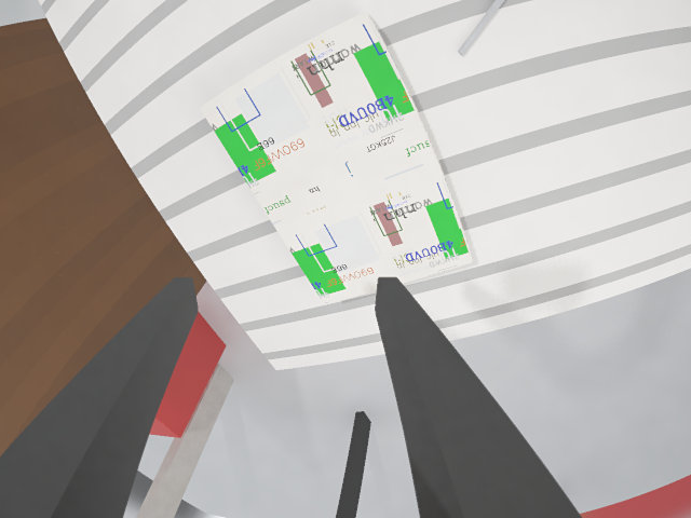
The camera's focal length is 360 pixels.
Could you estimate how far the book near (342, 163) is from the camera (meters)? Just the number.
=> 0.236
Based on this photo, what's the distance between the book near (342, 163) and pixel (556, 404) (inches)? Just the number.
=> 74.1
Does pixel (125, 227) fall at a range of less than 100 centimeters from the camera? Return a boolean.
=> true
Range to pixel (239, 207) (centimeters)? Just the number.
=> 30.2
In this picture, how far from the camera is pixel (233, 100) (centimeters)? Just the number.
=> 21.8
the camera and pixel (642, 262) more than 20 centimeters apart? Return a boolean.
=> true
